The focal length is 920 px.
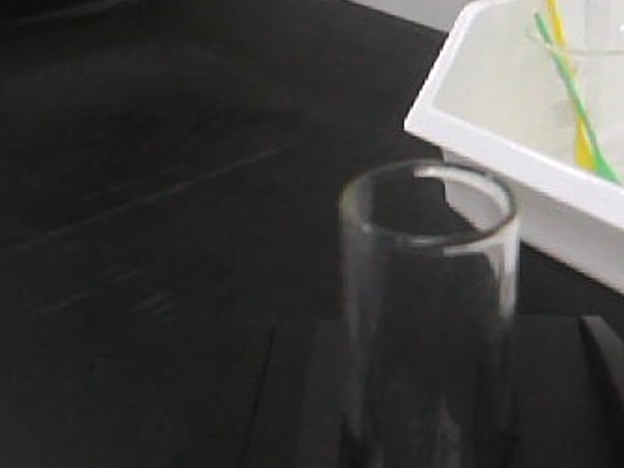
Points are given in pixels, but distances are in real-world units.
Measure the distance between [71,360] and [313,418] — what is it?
0.362 meters

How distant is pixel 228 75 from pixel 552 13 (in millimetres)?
316

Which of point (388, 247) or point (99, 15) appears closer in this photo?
point (388, 247)

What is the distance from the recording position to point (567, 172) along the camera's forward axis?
412 millimetres

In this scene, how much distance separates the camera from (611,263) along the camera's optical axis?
431 mm

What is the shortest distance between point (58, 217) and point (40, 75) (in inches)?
10.02

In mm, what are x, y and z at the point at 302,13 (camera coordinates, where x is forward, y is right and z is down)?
(868, -9, -209)

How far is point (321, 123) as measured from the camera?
25.39 inches

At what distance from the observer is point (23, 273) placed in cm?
50.9

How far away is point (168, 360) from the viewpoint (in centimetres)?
43.4

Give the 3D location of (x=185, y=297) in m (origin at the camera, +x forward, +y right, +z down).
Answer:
(0.476, -0.062, 0.031)

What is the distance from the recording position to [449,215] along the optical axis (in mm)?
96

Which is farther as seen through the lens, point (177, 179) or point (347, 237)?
point (177, 179)

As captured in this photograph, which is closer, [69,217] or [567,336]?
[567,336]

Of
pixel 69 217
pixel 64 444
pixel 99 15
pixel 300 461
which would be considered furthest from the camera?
pixel 99 15

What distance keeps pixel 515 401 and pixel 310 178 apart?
48.1 cm

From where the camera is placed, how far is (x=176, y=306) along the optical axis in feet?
1.539

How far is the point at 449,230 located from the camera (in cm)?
9.7

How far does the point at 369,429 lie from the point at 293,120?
22.29 inches

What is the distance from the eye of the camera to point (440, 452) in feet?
0.304

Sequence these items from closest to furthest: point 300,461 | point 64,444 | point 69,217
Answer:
1. point 300,461
2. point 64,444
3. point 69,217

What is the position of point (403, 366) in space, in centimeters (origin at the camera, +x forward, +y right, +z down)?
(9.2, 0.9, 1.3)
